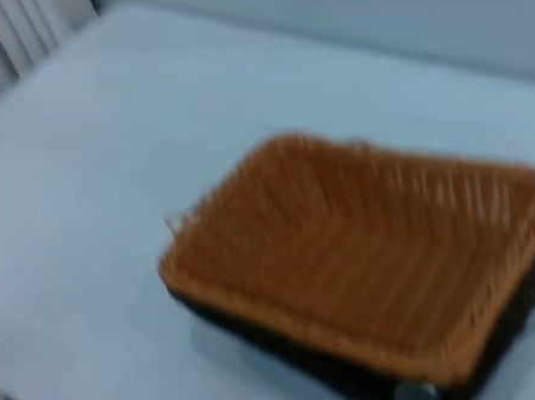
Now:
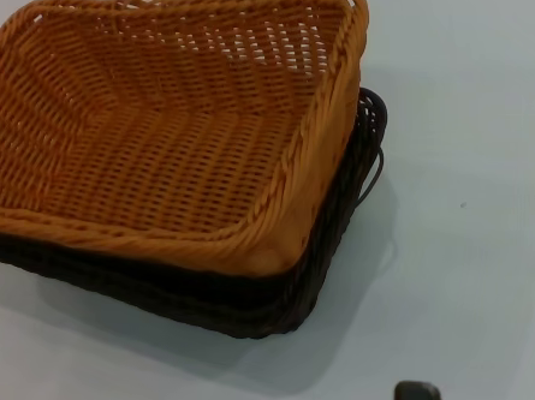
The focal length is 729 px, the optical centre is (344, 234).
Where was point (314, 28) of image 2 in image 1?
[506, 196]
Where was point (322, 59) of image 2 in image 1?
[507, 219]
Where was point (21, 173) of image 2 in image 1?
[246, 262]
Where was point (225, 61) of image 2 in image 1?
[424, 203]
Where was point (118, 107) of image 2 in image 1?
[327, 219]
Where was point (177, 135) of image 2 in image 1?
[372, 251]
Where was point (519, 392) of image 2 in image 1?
out of view
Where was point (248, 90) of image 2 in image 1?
[438, 227]
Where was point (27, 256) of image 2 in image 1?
[250, 339]
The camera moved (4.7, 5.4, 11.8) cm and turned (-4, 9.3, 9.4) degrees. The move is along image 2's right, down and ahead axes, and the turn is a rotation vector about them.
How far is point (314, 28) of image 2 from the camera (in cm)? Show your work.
Same point in image 1: (506, 196)
Lens distortion: small
With the camera's turn undone = (506, 196) rotated by (4, -9.3, -9.4) degrees = (374, 130)
Disparity in y = 130 - 28 = 102 px
Pixels from centre = 130 - 234 = -104 px
Depth = (focal length * move down - pixels from centre * move ahead) / disparity = (729 * 5.4 - (-104) * 11.8) / 102 = (3936.6 - (-1227.2)) / 102 = 5163.8 / 102 = 50.6 cm
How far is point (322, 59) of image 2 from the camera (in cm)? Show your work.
Same point in image 1: (507, 219)
Lens distortion: small
With the camera's turn undone = (507, 219) rotated by (4, -9.3, -9.4) degrees = (378, 153)
Disparity in y = 153 - 59 = 94 px
Pixels from centre = 153 - 234 = -81 px
Depth = (focal length * move down - pixels from centre * move ahead) / disparity = (729 * 5.4 - (-81) * 11.8) / 94 = (3936.6 - (-955.8)) / 94 = 4892.4 / 94 = 52.0 cm
